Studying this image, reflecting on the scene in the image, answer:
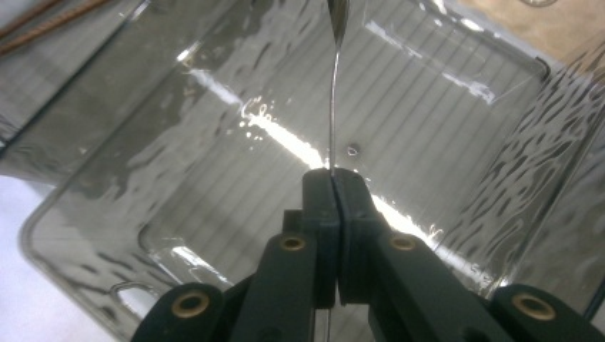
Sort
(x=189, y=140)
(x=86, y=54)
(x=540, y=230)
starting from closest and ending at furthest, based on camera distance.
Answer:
(x=540, y=230)
(x=189, y=140)
(x=86, y=54)

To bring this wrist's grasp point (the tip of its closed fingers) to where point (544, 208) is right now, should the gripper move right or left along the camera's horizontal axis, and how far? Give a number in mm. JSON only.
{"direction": "right", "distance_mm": 81}

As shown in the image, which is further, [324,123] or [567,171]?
[324,123]

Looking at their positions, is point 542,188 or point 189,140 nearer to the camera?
point 542,188

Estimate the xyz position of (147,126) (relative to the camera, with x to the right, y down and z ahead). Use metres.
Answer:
(-0.070, -0.021, 0.140)

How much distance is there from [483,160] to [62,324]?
0.275 metres

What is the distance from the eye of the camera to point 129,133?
5.23 inches

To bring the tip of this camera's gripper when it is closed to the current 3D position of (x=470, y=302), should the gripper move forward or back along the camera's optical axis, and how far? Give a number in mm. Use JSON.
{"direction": "back", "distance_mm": 60}

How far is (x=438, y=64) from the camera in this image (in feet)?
0.689

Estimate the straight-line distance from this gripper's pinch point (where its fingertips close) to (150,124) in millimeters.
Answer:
88

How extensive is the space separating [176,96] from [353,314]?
150 mm

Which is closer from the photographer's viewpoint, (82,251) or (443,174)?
(82,251)

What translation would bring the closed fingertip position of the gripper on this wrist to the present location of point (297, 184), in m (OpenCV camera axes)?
(-0.011, 0.000, 0.083)

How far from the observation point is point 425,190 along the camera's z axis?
19.2 cm

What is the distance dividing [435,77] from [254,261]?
0.553 feet

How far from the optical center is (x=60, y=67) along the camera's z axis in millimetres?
216

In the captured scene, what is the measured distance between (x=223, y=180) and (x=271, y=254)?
140 millimetres

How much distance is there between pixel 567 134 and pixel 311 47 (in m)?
0.153

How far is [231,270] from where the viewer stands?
0.185 meters

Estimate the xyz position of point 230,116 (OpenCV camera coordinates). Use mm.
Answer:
(-46, -36, 200)

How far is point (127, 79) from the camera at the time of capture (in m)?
0.145

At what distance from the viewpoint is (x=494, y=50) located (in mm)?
211

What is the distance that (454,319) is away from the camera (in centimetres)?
4.9

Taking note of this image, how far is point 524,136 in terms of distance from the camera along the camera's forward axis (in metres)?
0.178

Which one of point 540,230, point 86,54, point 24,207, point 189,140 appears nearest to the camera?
point 540,230

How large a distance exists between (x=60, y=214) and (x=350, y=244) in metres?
0.121

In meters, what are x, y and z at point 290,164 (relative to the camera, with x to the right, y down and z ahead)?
(-0.007, -0.005, 0.198)
